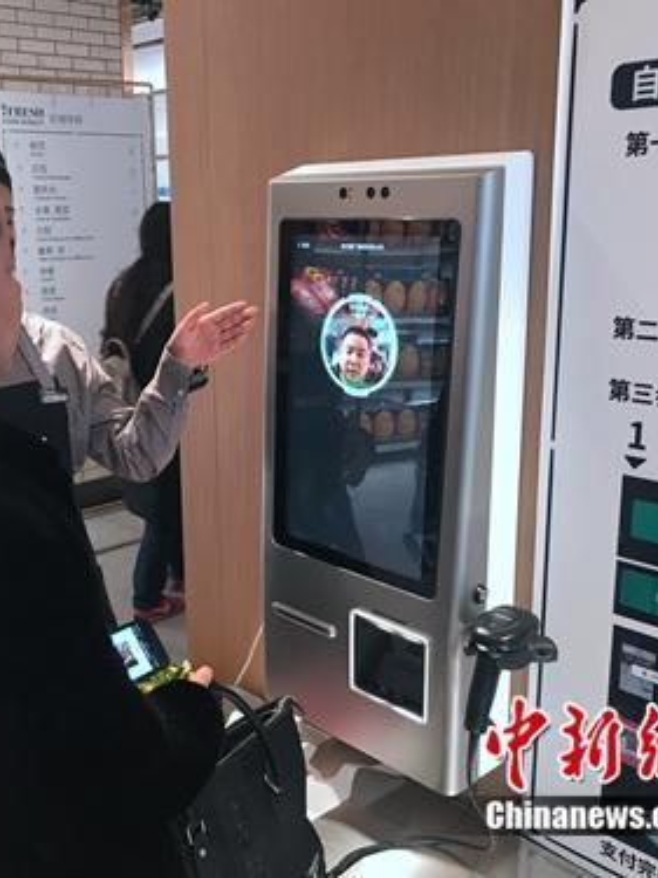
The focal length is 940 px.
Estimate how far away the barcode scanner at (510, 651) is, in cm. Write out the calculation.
Edge pixels: (552, 640), (465, 728)
Real span ≈ 18.9 cm
Span in pixels = √((552 − 465)² + (728 − 640)²) = 124 px
Distance = focal length × real span ÷ span in pixels = 940 × 18.9 ÷ 124 = 143.3 cm
